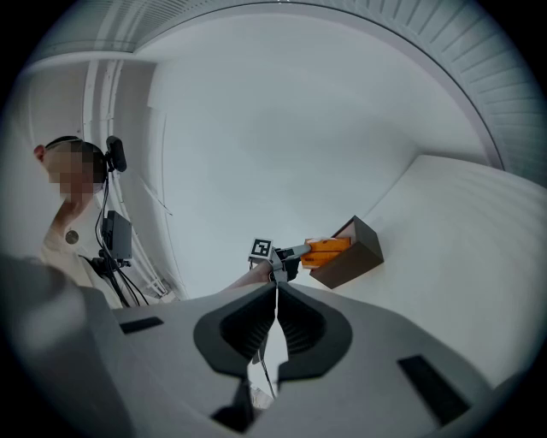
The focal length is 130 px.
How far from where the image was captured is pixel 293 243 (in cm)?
74.8

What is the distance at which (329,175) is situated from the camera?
1.628 ft

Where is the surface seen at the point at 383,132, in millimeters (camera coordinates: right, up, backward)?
(376, 299, -325)

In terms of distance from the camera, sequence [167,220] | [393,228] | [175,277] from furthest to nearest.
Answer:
1. [175,277]
2. [167,220]
3. [393,228]

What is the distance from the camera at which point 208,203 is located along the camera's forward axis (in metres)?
0.88

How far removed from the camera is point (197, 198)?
2.978 feet

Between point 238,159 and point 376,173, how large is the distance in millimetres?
637

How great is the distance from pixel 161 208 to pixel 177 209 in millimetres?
433

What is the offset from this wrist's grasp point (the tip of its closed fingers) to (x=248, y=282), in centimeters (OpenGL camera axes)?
(-8.5, -16.3, -28.8)

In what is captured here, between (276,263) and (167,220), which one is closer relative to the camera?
(276,263)

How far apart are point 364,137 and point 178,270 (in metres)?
3.21

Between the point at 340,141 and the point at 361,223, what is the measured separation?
30.9cm

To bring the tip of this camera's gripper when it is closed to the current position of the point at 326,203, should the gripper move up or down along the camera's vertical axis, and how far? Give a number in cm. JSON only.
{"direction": "up", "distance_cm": 11.6}

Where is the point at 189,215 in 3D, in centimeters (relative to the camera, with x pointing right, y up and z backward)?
(-79.3, 1.9, -104.9)

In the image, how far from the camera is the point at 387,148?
13.60 inches

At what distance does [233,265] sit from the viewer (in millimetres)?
1120

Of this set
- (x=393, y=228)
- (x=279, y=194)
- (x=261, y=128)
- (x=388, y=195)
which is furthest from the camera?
(x=279, y=194)

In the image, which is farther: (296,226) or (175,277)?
(175,277)

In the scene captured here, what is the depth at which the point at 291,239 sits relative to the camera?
74.0 cm

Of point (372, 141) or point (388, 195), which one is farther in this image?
point (388, 195)

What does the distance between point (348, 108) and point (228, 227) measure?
0.94 m

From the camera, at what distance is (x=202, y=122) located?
1.930 ft

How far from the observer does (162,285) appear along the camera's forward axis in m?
3.05

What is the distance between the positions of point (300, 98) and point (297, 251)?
565 mm

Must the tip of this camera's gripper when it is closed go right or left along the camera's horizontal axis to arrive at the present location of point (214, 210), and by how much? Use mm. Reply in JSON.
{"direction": "left", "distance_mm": 435}

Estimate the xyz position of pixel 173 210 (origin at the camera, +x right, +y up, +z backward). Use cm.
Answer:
(-107.3, 6.7, -114.7)

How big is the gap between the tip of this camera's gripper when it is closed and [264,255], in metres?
0.31
